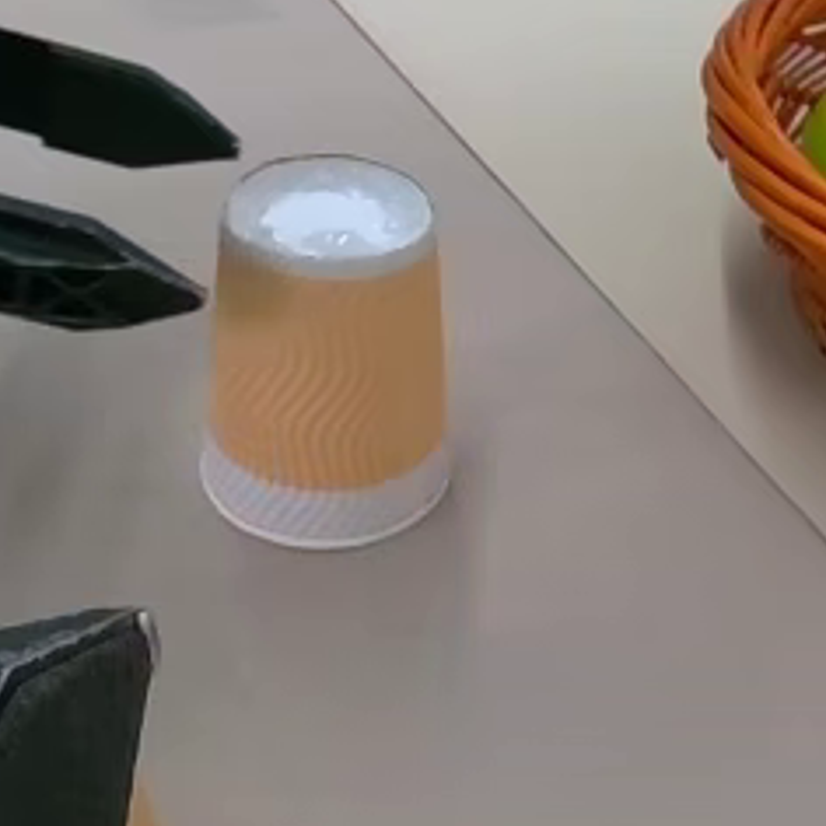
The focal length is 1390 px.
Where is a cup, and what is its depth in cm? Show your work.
Location: (330, 390)
Endpoints: (325, 159), (325, 547)
Span in pixels = 547 - 159 = 388 px
Physical span ≈ 9.9 cm
Depth = focal length · physical span / span in pixels = 1390 · 9.9 / 388 = 35.5 cm
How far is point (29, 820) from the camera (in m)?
0.074
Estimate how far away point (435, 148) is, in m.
0.532
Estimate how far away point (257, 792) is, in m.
0.317
